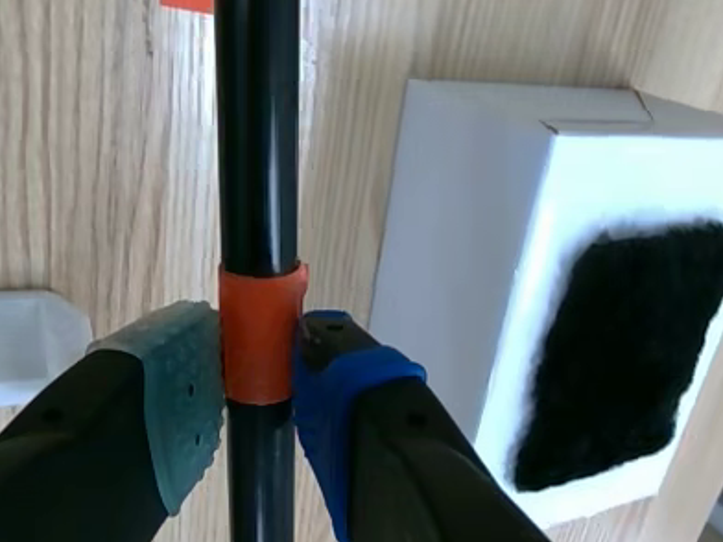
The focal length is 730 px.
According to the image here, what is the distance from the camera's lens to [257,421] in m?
0.115

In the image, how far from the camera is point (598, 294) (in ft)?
0.736

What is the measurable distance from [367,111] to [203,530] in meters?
0.188

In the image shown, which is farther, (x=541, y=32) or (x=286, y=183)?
(x=541, y=32)

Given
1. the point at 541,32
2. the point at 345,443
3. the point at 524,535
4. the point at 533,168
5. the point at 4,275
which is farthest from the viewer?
the point at 541,32

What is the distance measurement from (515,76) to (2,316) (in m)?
0.198

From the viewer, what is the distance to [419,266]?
0.253 metres

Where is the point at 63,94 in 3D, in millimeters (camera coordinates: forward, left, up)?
(208, 87, 51)

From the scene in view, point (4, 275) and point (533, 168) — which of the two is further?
point (4, 275)

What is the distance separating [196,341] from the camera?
0.348 feet

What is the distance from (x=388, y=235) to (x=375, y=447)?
191 mm

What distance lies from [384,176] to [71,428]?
0.659 feet

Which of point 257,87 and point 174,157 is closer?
point 257,87

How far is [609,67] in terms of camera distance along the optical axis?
0.295m

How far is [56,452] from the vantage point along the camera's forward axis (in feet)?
0.245

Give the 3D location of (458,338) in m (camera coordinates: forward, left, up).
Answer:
(0.235, -0.031, -0.022)

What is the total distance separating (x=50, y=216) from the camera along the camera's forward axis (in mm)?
220

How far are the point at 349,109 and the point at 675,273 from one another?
0.393 ft

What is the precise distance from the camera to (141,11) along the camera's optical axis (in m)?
0.208

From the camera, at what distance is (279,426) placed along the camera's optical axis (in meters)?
0.117

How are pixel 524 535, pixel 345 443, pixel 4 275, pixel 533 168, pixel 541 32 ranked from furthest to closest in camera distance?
pixel 541 32 → pixel 4 275 → pixel 533 168 → pixel 345 443 → pixel 524 535

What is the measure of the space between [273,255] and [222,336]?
17 mm

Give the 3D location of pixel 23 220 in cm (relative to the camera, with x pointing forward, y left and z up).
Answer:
(21.7, 10.4, 1.6)
